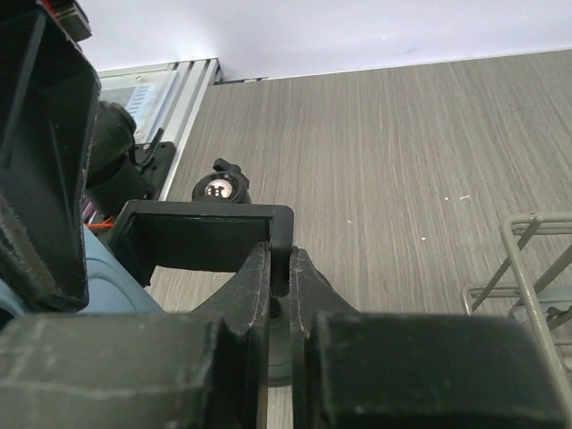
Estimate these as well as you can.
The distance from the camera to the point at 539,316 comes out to 4.9 inches.
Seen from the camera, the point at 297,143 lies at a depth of 17.3 inches.
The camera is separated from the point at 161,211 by 5.6 inches.
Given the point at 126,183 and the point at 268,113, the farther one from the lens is the point at 268,113.
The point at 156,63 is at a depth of 24.2 inches.
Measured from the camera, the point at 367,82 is 19.3 inches away.
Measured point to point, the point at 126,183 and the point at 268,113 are 8.4 inches apart.
